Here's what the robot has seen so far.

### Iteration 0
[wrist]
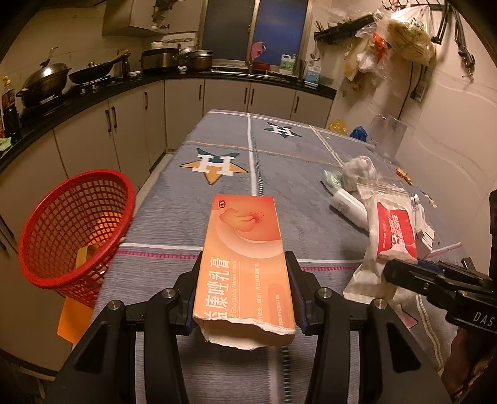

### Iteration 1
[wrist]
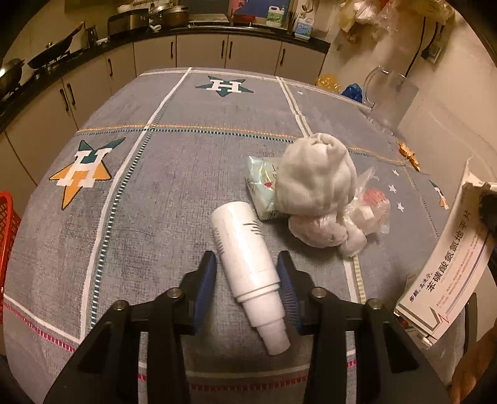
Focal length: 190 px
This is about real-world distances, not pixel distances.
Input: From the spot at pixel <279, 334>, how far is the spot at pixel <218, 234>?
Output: 3.0 inches
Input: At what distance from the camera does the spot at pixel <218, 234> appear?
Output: 4.8 inches
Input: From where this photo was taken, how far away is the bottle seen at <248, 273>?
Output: 4.0 inches
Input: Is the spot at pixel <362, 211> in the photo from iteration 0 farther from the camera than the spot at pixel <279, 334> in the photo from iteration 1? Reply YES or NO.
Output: YES
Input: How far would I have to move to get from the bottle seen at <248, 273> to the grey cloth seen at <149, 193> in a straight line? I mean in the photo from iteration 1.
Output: 4.3 inches
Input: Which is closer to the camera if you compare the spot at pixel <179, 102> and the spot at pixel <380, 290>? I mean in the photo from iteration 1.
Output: the spot at pixel <380, 290>
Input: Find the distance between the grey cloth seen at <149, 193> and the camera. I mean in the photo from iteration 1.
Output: 5.9 inches
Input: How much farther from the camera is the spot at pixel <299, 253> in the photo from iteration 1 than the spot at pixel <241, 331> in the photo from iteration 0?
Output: 2.7 inches
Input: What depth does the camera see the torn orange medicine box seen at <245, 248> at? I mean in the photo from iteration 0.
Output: 4.2 inches
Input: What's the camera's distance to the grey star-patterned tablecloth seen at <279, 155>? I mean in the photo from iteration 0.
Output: 14.2 inches
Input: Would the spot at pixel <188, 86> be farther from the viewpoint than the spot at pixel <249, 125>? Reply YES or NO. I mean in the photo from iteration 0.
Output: YES
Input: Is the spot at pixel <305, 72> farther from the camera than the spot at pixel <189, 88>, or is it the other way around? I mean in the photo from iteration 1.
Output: the spot at pixel <305, 72>
